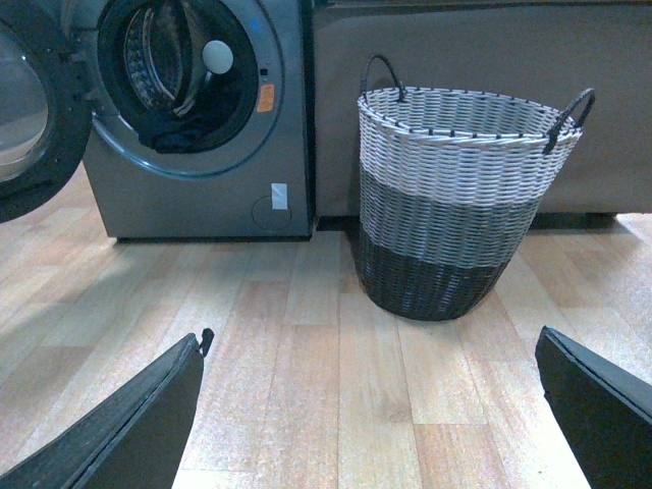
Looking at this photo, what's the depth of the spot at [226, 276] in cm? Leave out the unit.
104.5
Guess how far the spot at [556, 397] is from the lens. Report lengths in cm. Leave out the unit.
9.0
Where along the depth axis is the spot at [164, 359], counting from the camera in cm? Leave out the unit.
8.9
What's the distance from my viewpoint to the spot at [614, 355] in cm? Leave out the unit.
80.9
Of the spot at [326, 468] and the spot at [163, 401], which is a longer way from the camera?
spot at [326, 468]
